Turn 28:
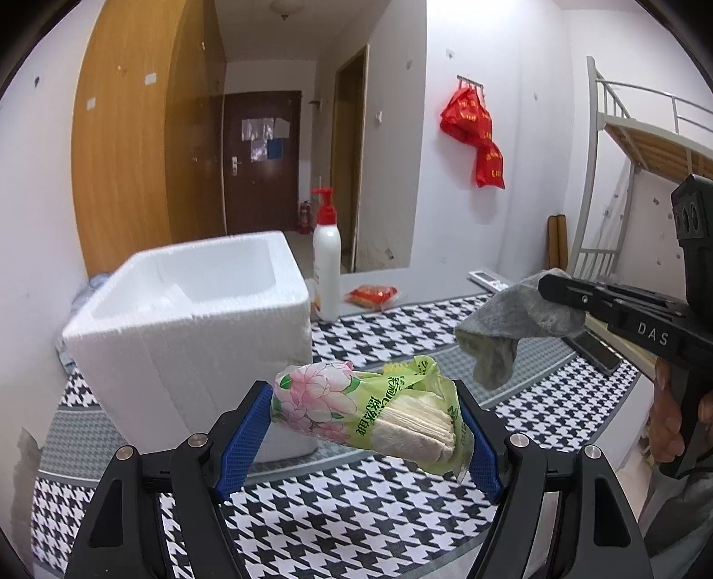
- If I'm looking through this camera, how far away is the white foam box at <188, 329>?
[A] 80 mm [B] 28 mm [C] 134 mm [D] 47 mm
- C
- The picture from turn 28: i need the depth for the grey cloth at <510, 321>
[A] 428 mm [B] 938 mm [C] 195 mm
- C
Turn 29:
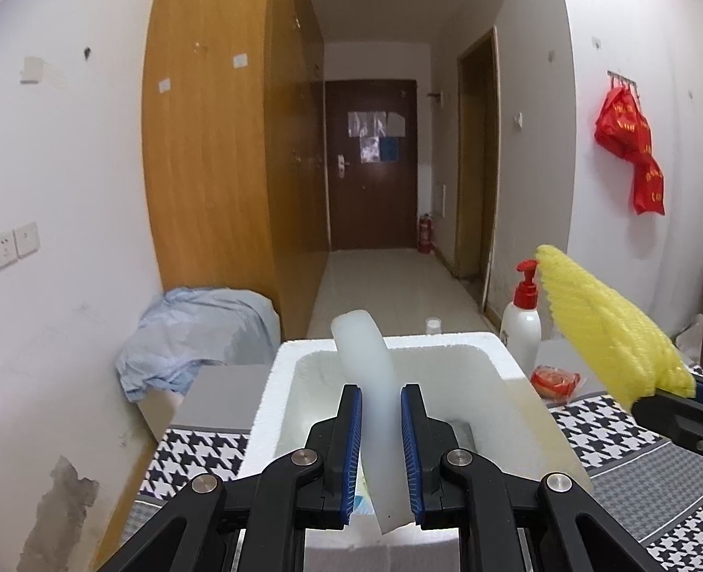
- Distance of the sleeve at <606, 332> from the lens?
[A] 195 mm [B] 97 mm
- B
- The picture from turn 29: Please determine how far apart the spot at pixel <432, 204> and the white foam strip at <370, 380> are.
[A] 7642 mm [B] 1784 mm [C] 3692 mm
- C
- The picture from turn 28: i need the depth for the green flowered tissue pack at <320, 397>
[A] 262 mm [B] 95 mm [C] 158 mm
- B
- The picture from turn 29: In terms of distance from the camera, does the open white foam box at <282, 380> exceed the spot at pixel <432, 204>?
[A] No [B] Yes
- A
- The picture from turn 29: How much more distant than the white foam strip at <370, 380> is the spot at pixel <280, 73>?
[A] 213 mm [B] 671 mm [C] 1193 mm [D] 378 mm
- C
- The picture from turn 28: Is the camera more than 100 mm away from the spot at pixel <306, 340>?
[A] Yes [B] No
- A
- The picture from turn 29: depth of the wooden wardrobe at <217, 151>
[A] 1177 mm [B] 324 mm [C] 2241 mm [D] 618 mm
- A
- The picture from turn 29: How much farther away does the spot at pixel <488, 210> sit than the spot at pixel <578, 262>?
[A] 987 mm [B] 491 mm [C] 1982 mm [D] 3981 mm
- A
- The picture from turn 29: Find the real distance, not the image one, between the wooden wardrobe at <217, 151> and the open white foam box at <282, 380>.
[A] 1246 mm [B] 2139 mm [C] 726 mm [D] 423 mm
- A
